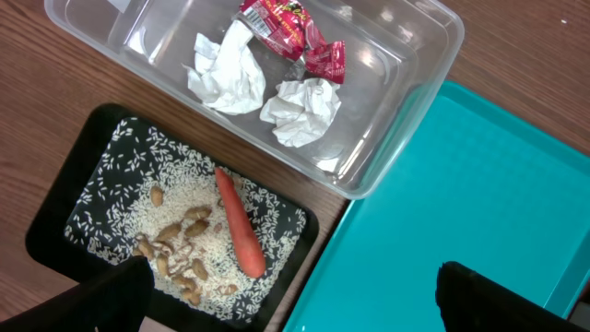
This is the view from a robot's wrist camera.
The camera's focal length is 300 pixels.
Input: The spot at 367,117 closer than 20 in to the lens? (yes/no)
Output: Yes.
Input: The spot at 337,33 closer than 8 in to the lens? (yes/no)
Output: No.
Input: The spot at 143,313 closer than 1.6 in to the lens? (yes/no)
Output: No.
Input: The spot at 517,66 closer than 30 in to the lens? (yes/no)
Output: Yes.
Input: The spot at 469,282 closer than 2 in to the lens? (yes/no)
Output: No.
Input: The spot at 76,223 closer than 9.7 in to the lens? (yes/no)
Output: No.
